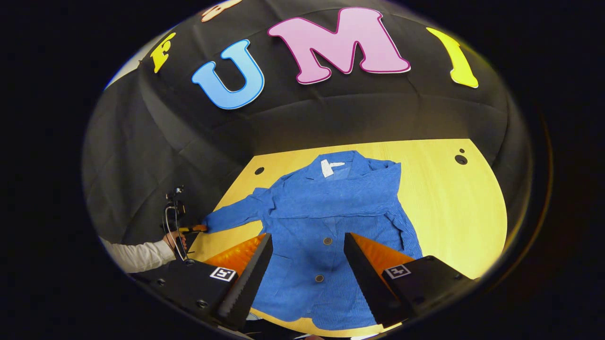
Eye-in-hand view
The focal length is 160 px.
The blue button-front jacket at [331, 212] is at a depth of 15.4 inches.
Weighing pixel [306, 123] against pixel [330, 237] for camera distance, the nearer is pixel [330, 237].
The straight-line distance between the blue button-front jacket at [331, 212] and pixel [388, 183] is 7.3 inches.
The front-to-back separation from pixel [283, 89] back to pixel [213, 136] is 9.4 inches.
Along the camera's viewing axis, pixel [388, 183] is 14.6 inches out.
